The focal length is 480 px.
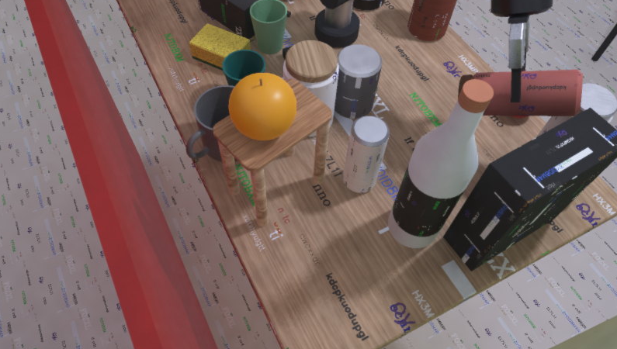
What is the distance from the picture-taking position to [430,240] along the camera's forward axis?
2.281 ft

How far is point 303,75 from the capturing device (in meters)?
0.689

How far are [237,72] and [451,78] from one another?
0.397 metres

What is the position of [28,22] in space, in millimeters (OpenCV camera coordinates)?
(-1316, -717, 2211)

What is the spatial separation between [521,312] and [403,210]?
113.5cm

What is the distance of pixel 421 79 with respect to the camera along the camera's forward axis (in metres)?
0.889

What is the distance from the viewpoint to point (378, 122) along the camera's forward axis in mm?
661

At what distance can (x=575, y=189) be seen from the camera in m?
0.618

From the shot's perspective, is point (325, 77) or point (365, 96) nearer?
point (325, 77)

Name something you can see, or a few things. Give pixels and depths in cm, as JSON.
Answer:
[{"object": "sponge", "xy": [216, 45], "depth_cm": 86.6}, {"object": "box", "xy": [532, 186], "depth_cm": 53.3}, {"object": "jar", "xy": [534, 92], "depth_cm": 63.3}, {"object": "cup", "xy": [268, 30], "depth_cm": 85.3}]

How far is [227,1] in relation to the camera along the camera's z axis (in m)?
0.885

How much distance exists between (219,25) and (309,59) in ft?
1.092

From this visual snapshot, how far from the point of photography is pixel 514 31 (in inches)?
23.04

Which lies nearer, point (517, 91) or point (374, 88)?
point (517, 91)

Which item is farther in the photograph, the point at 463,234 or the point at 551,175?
the point at 463,234

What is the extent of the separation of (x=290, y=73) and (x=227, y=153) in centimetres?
15.7

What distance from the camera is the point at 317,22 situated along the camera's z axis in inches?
35.98

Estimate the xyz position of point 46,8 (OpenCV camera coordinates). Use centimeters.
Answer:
(-34.3, -21.8, 61.7)
